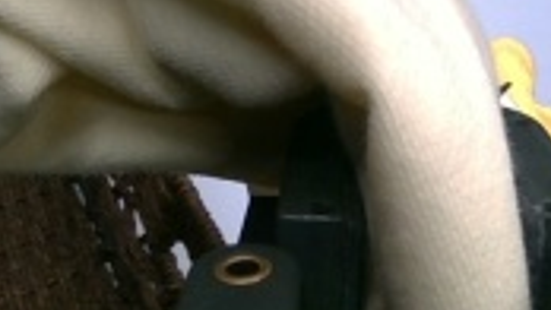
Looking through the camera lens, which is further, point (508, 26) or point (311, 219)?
point (508, 26)

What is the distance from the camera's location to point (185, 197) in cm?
26.9

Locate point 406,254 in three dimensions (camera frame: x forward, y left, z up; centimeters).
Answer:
(7.0, -1.4, -1.0)

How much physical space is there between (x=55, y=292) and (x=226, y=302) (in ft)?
0.977

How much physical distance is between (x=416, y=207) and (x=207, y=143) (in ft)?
0.131

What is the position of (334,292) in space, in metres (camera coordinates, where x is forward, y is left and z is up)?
(0.076, -0.007, -0.015)

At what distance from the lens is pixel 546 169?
0.086 m

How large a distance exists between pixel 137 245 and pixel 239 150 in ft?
0.727

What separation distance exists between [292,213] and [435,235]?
16 millimetres

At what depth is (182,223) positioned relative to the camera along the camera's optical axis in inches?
10.82

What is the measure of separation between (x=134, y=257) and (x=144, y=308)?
24 millimetres

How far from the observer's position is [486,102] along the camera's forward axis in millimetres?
74

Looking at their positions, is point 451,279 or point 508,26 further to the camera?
point 508,26

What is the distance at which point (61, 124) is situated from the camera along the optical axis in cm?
9.6

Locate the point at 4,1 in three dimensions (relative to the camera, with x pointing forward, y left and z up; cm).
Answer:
(8.4, 3.2, 1.8)

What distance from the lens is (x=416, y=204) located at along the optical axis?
69mm

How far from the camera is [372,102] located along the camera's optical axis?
0.231 feet

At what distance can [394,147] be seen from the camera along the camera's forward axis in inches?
2.73

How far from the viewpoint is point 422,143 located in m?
0.069

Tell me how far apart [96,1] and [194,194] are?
188 mm
